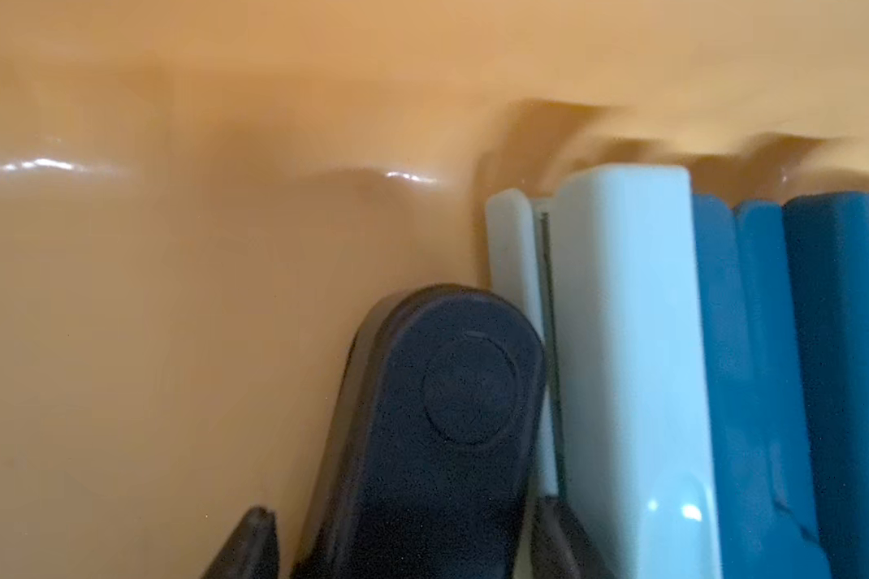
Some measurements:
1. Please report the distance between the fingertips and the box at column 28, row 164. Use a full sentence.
The separation between the fingertips and the box at column 28, row 164 measures 8.6 cm.
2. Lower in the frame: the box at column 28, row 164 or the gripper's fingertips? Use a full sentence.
In the frame, the gripper's fingertips appear lower than the box at column 28, row 164.
